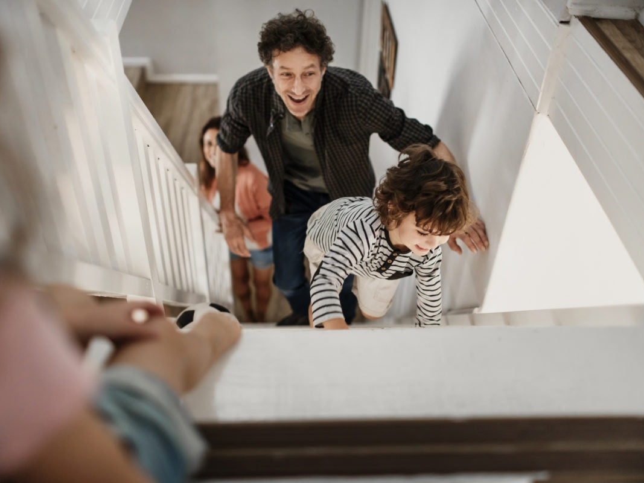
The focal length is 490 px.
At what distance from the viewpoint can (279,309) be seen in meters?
3.23

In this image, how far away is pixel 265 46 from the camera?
5.23 feet

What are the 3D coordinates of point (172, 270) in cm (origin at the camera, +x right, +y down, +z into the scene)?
(-57, 11, 186)

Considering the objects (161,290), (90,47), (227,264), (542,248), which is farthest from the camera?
(227,264)

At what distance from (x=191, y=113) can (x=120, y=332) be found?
387 cm

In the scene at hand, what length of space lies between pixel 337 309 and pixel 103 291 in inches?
22.7

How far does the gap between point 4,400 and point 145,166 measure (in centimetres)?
110

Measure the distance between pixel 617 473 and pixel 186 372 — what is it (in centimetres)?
59

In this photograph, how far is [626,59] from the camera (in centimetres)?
88

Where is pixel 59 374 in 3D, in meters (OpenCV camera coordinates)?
(-0.22, 0.11, 0.40)

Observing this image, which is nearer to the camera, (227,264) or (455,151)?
(455,151)

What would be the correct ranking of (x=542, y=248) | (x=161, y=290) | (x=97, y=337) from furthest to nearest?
(x=161, y=290)
(x=542, y=248)
(x=97, y=337)

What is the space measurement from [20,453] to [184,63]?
14.6 ft

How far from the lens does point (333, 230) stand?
1.49 metres

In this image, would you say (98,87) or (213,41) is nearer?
(98,87)

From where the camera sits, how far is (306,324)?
96.8 inches

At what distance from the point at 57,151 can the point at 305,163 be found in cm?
120

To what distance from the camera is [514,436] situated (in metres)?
0.67

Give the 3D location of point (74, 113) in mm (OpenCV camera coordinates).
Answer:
(-501, -260, 985)

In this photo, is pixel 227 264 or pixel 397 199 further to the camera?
pixel 227 264

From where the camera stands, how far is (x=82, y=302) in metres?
0.64

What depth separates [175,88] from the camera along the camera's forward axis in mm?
4385

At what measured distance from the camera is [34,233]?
0.45 metres
